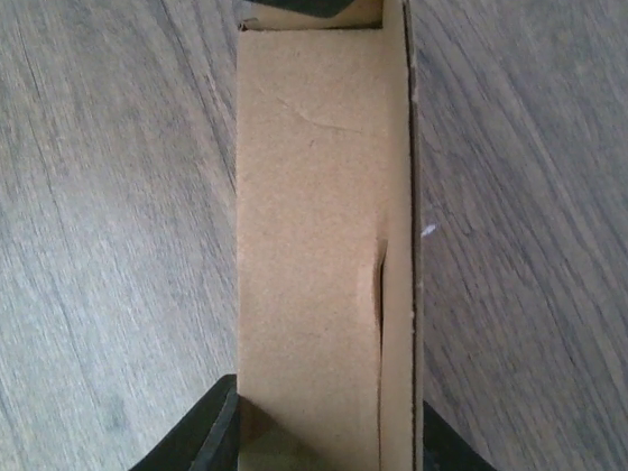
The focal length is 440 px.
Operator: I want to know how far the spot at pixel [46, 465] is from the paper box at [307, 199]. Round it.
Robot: The Euclidean distance from the spot at pixel [46, 465] to the paper box at [307, 199] measures 8 inches.
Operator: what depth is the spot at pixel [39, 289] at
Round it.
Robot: Looking through the camera, the spot at pixel [39, 289] is about 8 inches away.
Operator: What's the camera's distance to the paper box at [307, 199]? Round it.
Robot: The paper box at [307, 199] has a depth from the camera of 3 inches.
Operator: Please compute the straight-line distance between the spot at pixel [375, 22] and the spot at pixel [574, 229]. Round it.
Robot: The spot at pixel [574, 229] lies at a distance from the spot at pixel [375, 22] of about 8 inches.
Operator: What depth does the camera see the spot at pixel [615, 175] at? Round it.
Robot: From the lens, the spot at pixel [615, 175] is about 9 inches away.
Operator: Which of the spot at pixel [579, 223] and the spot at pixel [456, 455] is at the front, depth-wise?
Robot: In the comparison between the spot at pixel [579, 223] and the spot at pixel [456, 455], the closer to the camera is the spot at pixel [456, 455].
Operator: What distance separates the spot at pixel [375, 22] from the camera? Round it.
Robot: Measured from the camera, the spot at pixel [375, 22] is 3 inches away.
